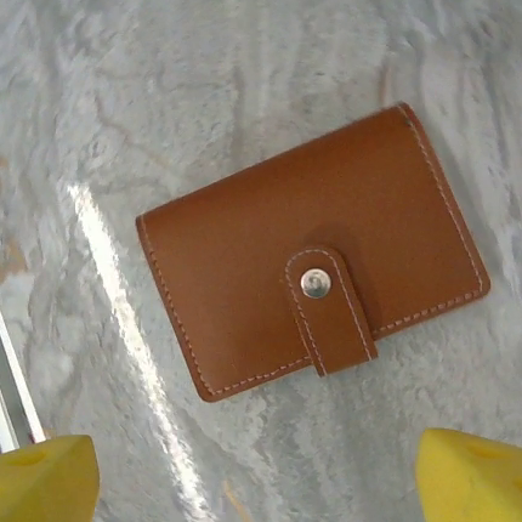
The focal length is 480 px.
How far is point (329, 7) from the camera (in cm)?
18.8
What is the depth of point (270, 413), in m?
0.179
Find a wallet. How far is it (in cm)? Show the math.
Position in the image: (335, 244)
Opposite edges: (172, 322), (454, 201)
Apparent span = sqrt((454 - 172)**2 + (322 - 201)**2) = 307 px
Physical span ~ 10.3 cm
Distance from the camera = focal length * physical span / apparent span = 480 * 10.3 / 307 = 16.1 cm
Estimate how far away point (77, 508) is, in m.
0.085
